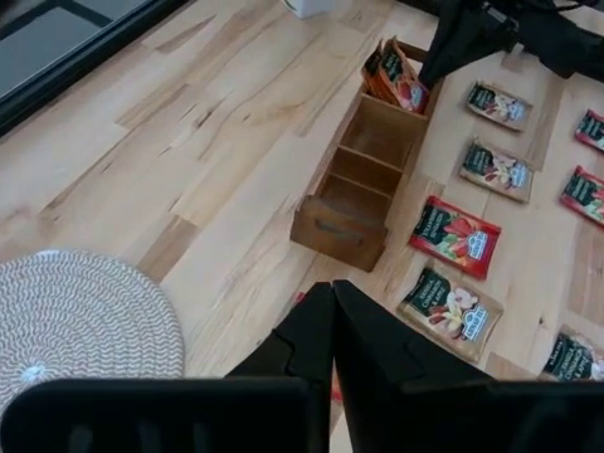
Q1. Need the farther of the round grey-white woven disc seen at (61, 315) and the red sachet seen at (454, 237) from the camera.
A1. The red sachet is more distant.

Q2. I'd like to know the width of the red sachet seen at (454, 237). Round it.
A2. Maybe 3 inches.

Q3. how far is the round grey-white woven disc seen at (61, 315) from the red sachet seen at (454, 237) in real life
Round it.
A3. Estimated: 13 inches.

